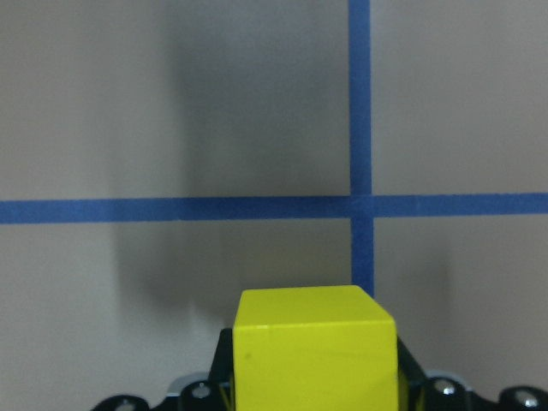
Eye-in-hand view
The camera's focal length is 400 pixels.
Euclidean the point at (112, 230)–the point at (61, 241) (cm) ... 2
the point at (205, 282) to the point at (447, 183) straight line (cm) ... 12
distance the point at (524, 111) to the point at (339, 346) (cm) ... 14
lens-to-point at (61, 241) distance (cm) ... 17
